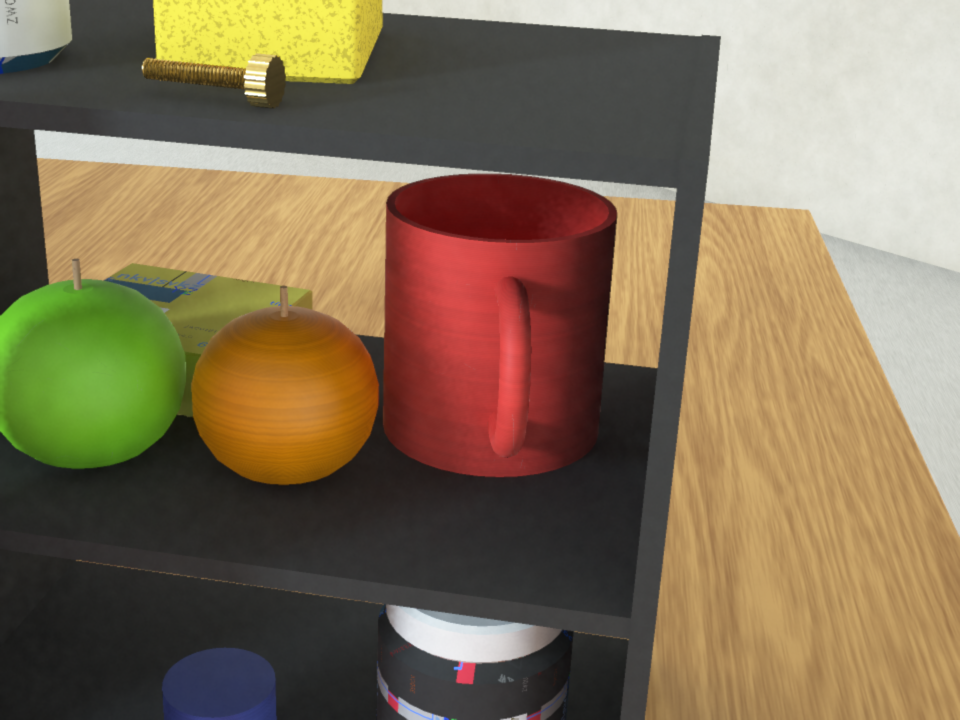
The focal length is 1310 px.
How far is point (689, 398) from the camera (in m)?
0.869
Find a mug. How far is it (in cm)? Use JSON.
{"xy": [463, 325], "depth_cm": 43.9}
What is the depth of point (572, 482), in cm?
45.9
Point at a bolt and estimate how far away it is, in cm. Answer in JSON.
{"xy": [252, 78], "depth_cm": 35.3}
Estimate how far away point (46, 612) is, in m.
0.608
